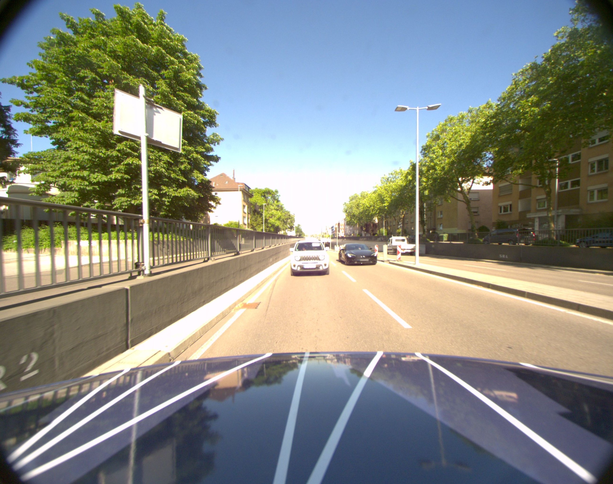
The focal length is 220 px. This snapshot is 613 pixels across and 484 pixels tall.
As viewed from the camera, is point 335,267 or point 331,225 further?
point 331,225

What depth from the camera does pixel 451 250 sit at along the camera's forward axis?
70.7ft

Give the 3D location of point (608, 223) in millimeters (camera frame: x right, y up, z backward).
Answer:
(26412, 1859, -18881)

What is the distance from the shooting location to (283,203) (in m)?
58.5

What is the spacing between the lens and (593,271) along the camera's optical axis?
423 inches

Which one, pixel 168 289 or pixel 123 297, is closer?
pixel 123 297

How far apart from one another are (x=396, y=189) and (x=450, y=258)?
27052 millimetres

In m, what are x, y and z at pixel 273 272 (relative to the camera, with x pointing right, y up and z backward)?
(-1.82, -1.48, -11.53)

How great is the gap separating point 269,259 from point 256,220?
44855 millimetres

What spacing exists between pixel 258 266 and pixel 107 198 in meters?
12.2

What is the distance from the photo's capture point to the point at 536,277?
9655mm

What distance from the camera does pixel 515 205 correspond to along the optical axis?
29171 mm

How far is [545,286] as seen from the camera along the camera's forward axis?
736cm

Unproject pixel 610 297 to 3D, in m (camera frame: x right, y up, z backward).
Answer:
(8.44, -1.49, -6.00)

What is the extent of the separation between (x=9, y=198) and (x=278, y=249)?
33.0 metres

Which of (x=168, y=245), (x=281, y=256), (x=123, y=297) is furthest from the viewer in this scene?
(x=281, y=256)

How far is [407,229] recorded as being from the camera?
62726 millimetres

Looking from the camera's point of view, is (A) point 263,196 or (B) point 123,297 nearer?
(B) point 123,297

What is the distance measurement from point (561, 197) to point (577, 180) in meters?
2.95

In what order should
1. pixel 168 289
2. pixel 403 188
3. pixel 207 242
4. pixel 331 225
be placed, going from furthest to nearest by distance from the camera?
pixel 331 225
pixel 403 188
pixel 207 242
pixel 168 289

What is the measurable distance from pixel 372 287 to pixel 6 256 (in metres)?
7.79

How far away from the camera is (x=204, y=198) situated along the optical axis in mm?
16348

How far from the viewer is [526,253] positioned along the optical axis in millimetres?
14151
